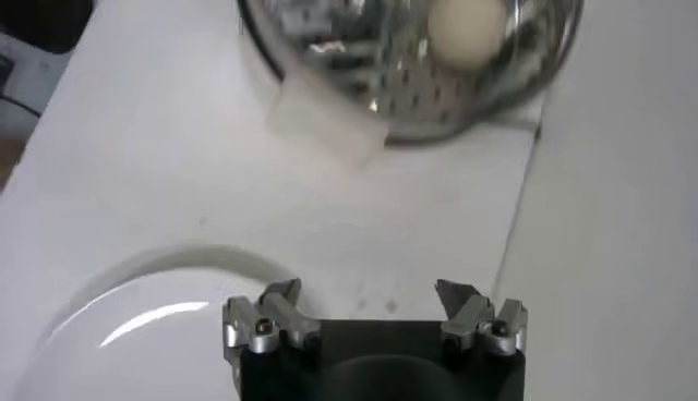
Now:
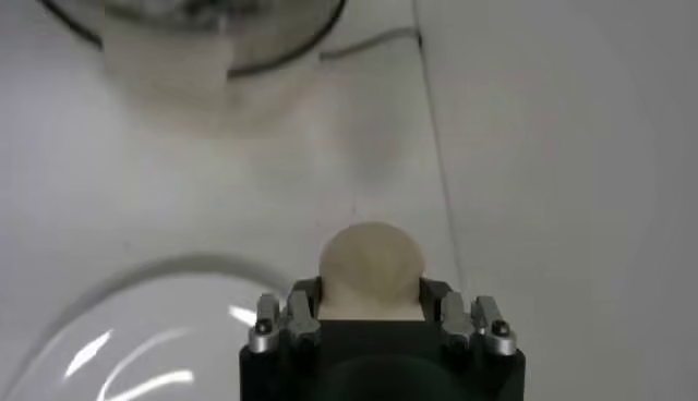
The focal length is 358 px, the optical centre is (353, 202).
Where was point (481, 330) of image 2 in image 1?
on the gripper
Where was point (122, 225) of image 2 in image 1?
[211, 197]
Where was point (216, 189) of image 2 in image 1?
[303, 195]
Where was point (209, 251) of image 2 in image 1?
[275, 251]
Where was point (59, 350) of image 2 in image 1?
[121, 289]
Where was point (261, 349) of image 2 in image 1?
on the gripper
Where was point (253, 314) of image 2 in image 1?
hidden
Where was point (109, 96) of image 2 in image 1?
[244, 71]
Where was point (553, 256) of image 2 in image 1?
out of view
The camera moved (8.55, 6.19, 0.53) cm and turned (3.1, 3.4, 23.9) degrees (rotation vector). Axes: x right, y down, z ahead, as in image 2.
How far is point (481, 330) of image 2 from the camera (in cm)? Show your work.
Match in image 1: it moves with the camera, so can't triangulate
Depth by eye ≈ 15.9 cm
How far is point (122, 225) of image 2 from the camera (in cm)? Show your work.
Match in image 1: (211, 197)
Lens distortion: small
With the camera's turn undone = (211, 197) rotated by (-3.1, -3.4, -23.9) degrees = (200, 280)
Shift in x = 200 - 122 = 78 px
Pixels from centre = 200 - 353 = -153 px
Depth = (focal length * move right - pixels from centre * move ahead) / shift = (358 * 8.55 - (-153) * 0.53) / 78 = (3060.9 - (-81.09)) / 78 = 3141.99 / 78 = 40.3 cm
